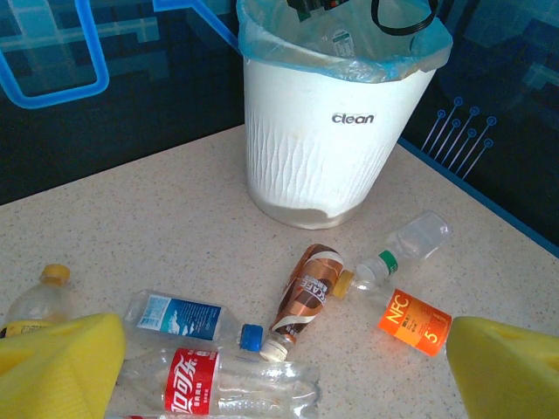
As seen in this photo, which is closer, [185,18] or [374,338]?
[374,338]

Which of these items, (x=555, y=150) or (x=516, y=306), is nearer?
(x=516, y=306)

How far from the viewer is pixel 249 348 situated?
1.308ft

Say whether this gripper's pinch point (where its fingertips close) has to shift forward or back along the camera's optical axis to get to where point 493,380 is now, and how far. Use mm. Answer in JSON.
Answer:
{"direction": "back", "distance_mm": 19}

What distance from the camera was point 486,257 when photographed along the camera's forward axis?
57.5cm

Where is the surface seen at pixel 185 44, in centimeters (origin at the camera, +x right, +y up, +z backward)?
(-15.5, 27.1, -55.8)

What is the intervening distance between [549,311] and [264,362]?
450 mm

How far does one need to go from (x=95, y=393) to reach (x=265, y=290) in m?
0.414

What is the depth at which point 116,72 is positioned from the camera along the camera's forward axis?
51.8 centimetres

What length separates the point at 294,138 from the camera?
42.7cm

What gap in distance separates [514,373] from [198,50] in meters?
0.623

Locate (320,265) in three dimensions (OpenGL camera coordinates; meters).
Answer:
(0.054, -0.076, -0.454)

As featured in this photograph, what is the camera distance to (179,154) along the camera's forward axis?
0.660 metres

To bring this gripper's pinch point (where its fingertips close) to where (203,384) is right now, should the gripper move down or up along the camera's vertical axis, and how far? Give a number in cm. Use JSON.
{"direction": "down", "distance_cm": 14.4}

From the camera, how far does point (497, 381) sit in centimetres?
7.2

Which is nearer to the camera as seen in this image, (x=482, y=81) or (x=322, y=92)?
(x=322, y=92)

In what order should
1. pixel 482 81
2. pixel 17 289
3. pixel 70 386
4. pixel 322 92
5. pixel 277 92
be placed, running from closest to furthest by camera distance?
pixel 70 386, pixel 322 92, pixel 277 92, pixel 17 289, pixel 482 81

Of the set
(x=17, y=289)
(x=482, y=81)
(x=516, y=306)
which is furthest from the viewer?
(x=482, y=81)

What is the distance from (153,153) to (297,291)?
40.5 centimetres

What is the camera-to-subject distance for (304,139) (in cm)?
42.3

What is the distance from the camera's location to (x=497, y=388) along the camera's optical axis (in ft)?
0.238

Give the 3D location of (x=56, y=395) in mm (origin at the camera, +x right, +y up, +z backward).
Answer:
(-46, -38, -69)

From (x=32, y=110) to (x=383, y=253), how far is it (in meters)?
0.546

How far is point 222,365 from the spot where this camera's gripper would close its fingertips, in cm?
33.5

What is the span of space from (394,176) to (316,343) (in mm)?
391

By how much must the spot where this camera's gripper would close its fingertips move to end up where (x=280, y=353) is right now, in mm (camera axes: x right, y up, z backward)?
(0, -139, -312)

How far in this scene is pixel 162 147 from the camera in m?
0.657
